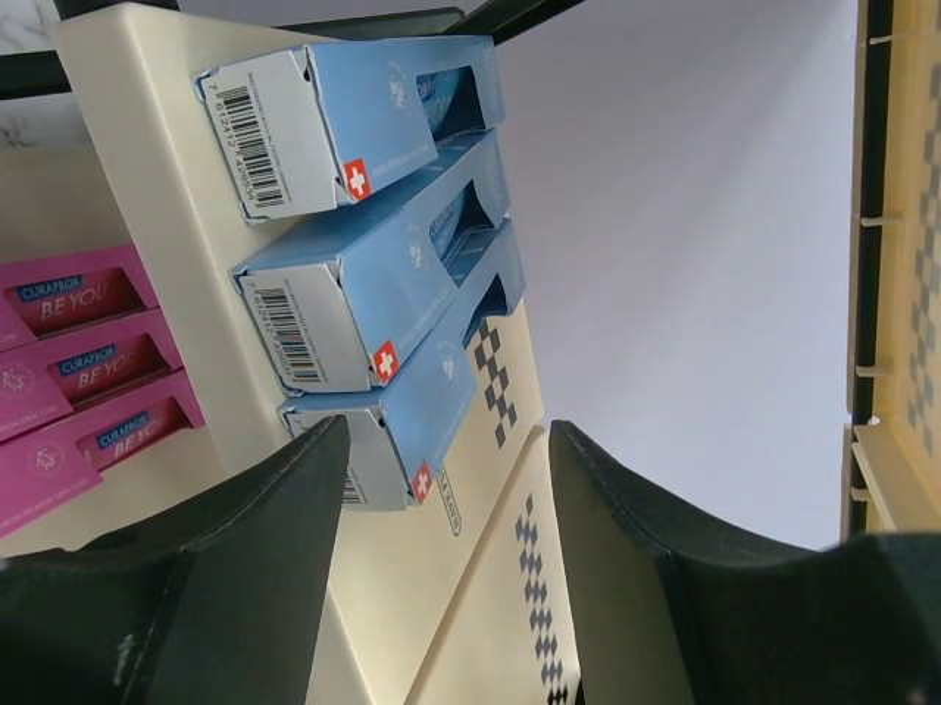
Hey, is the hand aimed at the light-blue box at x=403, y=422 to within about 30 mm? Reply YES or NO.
YES
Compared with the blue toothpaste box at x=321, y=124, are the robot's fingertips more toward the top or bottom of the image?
Bottom
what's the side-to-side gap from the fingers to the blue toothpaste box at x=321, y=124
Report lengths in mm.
Left by 29 mm
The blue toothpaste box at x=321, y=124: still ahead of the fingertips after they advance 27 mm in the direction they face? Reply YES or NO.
YES
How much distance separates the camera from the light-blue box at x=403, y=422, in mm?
Around 157 mm
